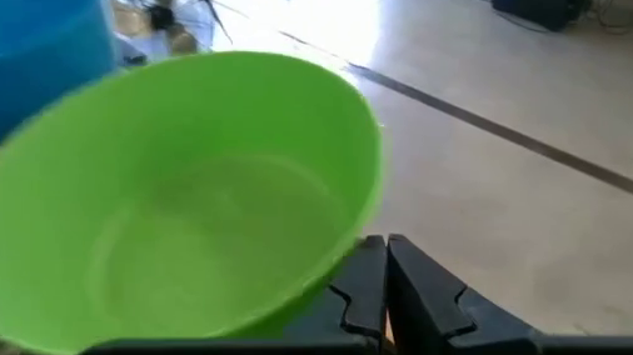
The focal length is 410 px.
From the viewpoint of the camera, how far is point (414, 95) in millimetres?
1862

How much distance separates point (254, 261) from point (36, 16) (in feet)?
0.72

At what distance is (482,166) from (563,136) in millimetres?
431

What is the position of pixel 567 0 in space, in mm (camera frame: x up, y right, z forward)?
(1008, 1425, 2187)

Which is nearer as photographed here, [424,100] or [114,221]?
[114,221]

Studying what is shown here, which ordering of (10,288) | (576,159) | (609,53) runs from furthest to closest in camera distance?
(609,53)
(576,159)
(10,288)

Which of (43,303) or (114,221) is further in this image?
(114,221)

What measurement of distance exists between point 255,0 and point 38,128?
2.89 meters

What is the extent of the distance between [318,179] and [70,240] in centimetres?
9.3

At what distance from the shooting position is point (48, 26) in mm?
259

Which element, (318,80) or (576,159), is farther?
(576,159)

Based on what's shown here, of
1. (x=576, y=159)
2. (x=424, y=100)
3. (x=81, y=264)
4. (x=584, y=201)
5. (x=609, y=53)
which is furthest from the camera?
(x=609, y=53)

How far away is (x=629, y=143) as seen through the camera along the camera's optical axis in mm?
1539

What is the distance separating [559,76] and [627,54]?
46.5cm

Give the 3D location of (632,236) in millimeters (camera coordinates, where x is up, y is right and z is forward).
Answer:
(-193, 1027, 1225)

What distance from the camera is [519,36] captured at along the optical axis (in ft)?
7.28

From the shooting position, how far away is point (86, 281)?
0.15m

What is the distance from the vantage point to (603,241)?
48.22 inches

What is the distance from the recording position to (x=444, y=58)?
82.88 inches

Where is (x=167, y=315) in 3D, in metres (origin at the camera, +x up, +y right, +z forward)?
(-0.047, -0.051, 0.142)

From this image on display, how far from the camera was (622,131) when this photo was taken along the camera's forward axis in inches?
62.66

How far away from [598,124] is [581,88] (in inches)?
11.12

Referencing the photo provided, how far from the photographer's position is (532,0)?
233.2 cm
